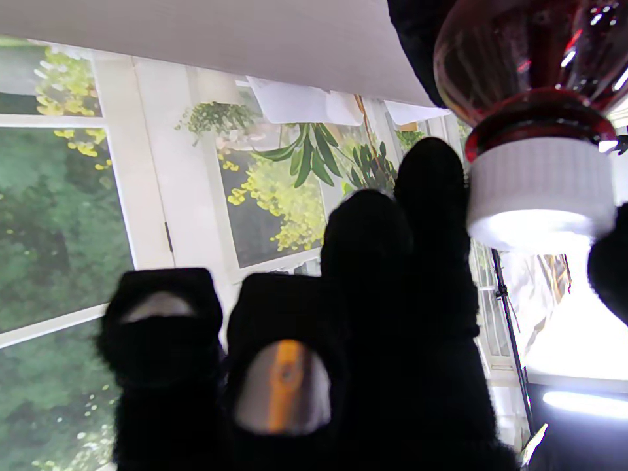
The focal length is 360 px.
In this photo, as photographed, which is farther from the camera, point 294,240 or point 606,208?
point 294,240

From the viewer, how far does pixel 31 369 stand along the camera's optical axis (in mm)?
352

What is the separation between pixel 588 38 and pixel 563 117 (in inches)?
0.92

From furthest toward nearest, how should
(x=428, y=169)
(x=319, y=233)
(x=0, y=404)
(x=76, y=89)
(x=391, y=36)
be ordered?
(x=319, y=233)
(x=391, y=36)
(x=76, y=89)
(x=0, y=404)
(x=428, y=169)

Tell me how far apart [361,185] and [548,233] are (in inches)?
26.77

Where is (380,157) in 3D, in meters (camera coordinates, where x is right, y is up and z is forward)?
(0.162, 0.190, 0.863)

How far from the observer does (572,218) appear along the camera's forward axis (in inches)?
3.40

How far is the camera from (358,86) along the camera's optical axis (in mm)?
690

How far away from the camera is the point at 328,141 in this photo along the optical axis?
0.696 metres

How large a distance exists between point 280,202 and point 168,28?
285 mm

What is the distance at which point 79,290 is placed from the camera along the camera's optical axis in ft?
1.267

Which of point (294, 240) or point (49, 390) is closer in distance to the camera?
point (49, 390)

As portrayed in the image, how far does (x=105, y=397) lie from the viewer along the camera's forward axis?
39.5 cm

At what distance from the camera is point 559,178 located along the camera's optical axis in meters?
0.087

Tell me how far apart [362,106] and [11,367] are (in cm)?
75.6

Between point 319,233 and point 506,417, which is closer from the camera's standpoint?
point 319,233

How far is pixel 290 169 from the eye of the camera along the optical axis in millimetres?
614

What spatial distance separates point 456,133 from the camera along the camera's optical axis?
1.272 meters

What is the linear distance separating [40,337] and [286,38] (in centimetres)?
44.3

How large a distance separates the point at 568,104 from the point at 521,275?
2191mm

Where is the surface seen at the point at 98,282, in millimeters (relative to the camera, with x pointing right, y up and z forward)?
(-236, -52, 399)

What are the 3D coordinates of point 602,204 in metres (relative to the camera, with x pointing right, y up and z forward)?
(0.072, 0.008, 0.086)

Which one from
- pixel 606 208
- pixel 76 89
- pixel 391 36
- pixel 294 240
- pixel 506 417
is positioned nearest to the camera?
pixel 606 208
